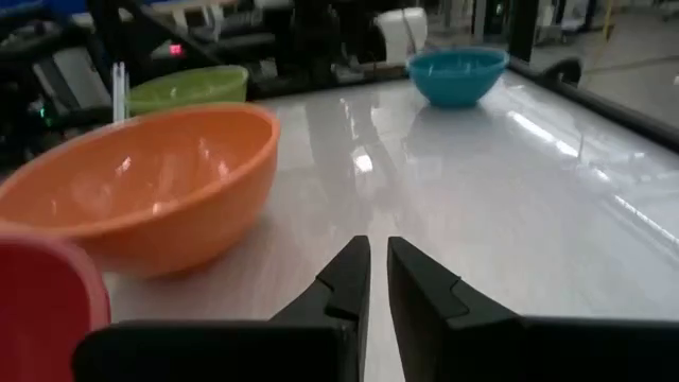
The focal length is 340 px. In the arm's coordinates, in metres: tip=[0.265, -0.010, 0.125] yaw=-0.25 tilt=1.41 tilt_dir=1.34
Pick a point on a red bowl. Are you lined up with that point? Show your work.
Red bowl: at (53, 290)
Going straight down, the gripper lands: below the image
Error right in the image ~ -0.165 m
Error up in the image ~ 0.040 m
Image right, in the arm's axes = (cos(yaw), sin(yaw)) = (cos(-0.25), sin(-0.25)) = (0.969, -0.247)
Image up, in the arm's axes = (-sin(yaw), cos(yaw)) = (0.247, 0.969)
Move = error right * image right + error up * image up = -0.165 * (0.969, -0.247) + 0.040 * (0.247, 0.969) = (-0.150, 0.080) m
New position = tip + move = (0.265, -0.010) + (-0.150, 0.080) = (0.115, 0.070) m
Length of the move = sqrt((-0.150)**2 + 0.080**2) = 0.170 m
Lined up (within 0.02 m)? 0.170 >= 0.02, so no
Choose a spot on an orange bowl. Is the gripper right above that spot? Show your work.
Orange bowl: at (146, 191)
Going straight down, the gripper lands: below the image
Error right in the image ~ -0.234 m
Error up in the image ~ 0.236 m
Image right, in the arm's axes = (cos(yaw), sin(yaw)) = (cos(-0.25), sin(-0.25)) = (0.969, -0.247)
Image up, in the arm's axes = (-sin(yaw), cos(yaw)) = (0.247, 0.969)
Move = error right * image right + error up * image up = -0.234 * (0.969, -0.247) + 0.236 * (0.247, 0.969) = (-0.168, 0.286) m
New position = tip + move = (0.265, -0.010) + (-0.168, 0.286) = (0.097, 0.276) m
Length of the move = sqrt((-0.168)**2 + 0.286**2) = 0.332 m
Lined up (within 0.02 m)? 0.332 >= 0.02, so no
